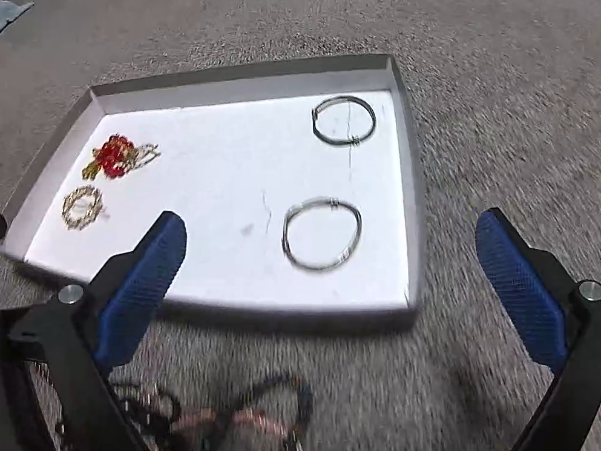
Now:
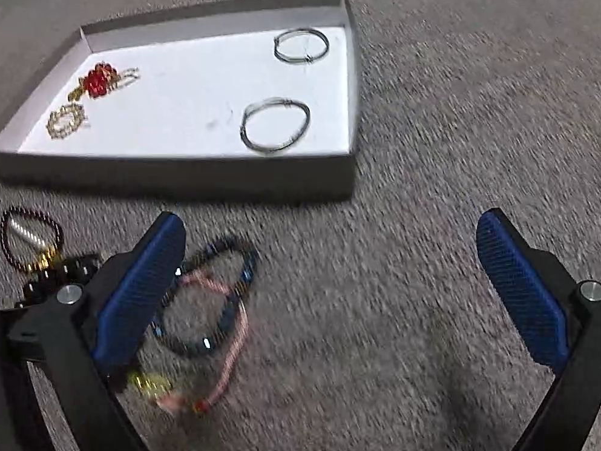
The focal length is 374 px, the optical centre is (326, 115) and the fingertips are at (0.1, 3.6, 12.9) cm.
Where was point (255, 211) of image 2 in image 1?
[306, 344]
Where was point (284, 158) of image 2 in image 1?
[341, 308]
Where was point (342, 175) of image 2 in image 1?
[404, 317]
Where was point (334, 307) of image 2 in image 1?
[396, 450]
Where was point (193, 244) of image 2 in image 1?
[240, 380]
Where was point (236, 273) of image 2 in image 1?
[290, 412]
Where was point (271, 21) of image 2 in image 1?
[306, 86]
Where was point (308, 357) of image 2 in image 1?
out of view
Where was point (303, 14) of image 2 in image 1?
[344, 78]
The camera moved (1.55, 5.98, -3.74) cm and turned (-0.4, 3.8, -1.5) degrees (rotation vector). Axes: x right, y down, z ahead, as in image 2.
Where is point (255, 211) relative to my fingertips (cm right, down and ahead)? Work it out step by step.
Same point in image 1: (306, 344)
Lens distortion: too large to triangulate
Estimated depth ≈ 19.8 cm
Right of the camera ≈ -3.9 cm
Down from the camera ≈ 5.3 cm
From the fingertips = (right, down, depth) - fingertips = (-3.9, 5.3, 19.8) - (0.1, 3.6, 12.9) = (-4.0, 1.7, 6.9) cm
Would the fingertips close on that exact spot? no
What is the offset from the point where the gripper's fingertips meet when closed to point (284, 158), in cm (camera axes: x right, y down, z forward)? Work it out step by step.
Same point in image 1: (341, 308)
Lens distortion: too large to triangulate
Estimated depth ≈ 17.8 cm
Right of the camera = (x - centre x) × depth / focal length = (284 - 326) × 17.8 / 374 = -2.0 cm
Down from the camera = (y - centre y) × depth / focal length = (158 - 115) × 17.8 / 374 = 2.0 cm
From the fingertips = (right, down, depth) - fingertips = (-2.0, 2.0, 17.8) - (0.1, 3.6, 12.9) = (-2.1, -1.6, 4.9) cm
Would the fingertips close on that exact spot? no
